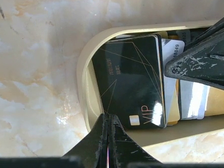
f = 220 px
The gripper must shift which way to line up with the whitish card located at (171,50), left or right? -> Easy: right.
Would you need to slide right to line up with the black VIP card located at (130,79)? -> Yes.
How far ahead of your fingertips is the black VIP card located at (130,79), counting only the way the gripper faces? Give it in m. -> Around 0.045 m to go.
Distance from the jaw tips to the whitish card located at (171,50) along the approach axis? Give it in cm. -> Approx. 5.5 cm.
